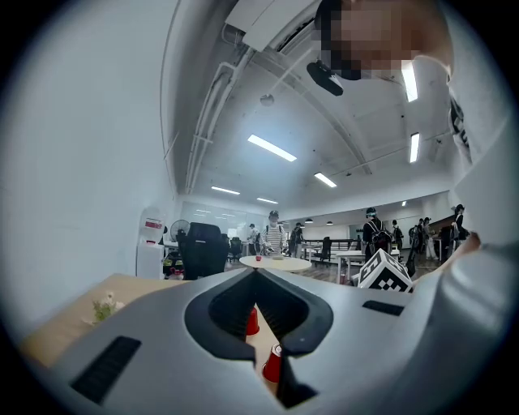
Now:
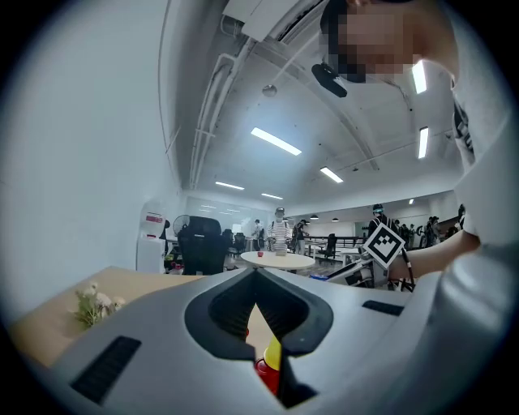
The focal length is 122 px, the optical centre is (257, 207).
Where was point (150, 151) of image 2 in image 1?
[150, 157]
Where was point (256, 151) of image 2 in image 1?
[252, 156]
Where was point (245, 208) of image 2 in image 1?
[240, 213]
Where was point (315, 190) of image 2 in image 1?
[310, 195]
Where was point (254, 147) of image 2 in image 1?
[250, 153]
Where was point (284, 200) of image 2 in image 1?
[279, 204]
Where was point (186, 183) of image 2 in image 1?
[182, 188]
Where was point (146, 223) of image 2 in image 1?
[145, 229]
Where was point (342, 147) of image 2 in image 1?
[336, 153]
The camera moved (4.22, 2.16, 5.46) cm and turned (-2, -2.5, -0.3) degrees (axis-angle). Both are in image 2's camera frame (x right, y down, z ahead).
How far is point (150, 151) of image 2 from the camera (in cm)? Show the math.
Match in image 1: (150, 157)
Lens distortion: too large to triangulate
Estimated depth ≈ 101.8 cm
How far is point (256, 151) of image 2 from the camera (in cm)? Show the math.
Match in image 1: (252, 156)
Lens distortion: small
Corrected for the turn = (252, 156) rotated by (2, 2.5, 0.3) degrees = (258, 151)
Disparity in x = 258 − 256 = 2 px, too small to triangulate
Estimated depth ≈ 387.1 cm
